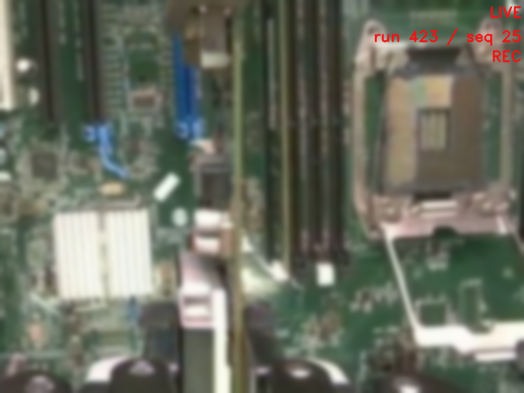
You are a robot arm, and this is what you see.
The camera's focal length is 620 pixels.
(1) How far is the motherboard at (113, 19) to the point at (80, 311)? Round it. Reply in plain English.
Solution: A straight line from the motherboard at (113, 19) to the point at (80, 311) would be 14 cm long.
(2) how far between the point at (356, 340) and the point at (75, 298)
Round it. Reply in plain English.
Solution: The distance from the point at (356, 340) to the point at (75, 298) is 14 cm.
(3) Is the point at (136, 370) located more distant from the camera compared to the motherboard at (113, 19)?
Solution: no
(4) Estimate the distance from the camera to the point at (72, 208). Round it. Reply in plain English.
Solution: The distance between the camera and the point at (72, 208) comes out to 28 cm.
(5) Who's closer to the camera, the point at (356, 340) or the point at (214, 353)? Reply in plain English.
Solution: Checking the point at (356, 340) against the point at (214, 353), the one with less depth is the point at (214, 353).
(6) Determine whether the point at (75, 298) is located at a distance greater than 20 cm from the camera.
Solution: yes
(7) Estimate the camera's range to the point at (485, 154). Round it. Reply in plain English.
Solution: The point at (485, 154) lies at roughly 31 cm from the camera.
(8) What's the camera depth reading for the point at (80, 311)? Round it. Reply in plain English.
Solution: The range from the camera to the point at (80, 311) is 29 cm.
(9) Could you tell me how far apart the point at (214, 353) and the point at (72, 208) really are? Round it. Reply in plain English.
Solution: From the point at (214, 353) to the point at (72, 208) it is 17 cm.
